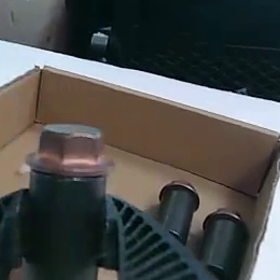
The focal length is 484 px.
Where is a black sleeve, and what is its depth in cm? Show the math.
Pixel: (61, 271)
Edge pixels: (21, 253), (101, 255)
Apparent size = √((101 - 21)² + (255 - 253)²) = 80 px
True size ≈ 2.0 cm
Distance = focal length × true size / apparent size = 484 × 2.0 / 80 = 12.1 cm
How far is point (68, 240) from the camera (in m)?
0.12
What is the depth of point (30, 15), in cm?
117.1
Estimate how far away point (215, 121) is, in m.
0.27
